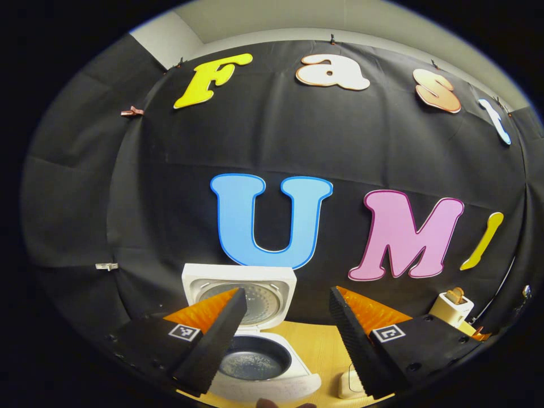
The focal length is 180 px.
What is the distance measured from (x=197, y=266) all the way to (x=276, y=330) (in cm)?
50.2

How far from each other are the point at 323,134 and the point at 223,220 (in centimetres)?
38.7

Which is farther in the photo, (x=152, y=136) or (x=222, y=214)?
(x=152, y=136)

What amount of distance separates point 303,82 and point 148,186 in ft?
2.232

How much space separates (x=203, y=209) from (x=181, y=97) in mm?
515

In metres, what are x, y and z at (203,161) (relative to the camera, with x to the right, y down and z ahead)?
(-0.212, -0.148, 0.512)

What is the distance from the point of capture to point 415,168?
0.364 meters

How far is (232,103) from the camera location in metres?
0.487

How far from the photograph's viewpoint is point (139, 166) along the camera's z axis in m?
0.584

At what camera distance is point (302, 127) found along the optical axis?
1.454 feet

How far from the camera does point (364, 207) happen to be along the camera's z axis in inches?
16.33

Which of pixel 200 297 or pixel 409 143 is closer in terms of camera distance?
pixel 200 297

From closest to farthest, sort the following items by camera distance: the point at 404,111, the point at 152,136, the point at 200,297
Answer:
the point at 200,297 < the point at 404,111 < the point at 152,136

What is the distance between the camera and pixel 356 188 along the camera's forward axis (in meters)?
0.416

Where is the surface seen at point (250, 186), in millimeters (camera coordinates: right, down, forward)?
(-59, -52, 480)

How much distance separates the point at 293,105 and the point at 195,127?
0.325 metres

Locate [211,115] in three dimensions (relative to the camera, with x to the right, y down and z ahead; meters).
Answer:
(-0.204, -0.324, 0.503)

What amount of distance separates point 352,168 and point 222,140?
0.377 meters

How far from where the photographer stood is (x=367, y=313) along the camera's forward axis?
0.083m

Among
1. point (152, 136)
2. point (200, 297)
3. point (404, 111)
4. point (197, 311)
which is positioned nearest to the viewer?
point (197, 311)

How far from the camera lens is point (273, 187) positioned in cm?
46.9

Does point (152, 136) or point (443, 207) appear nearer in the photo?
point (443, 207)

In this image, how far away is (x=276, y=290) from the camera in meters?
0.353
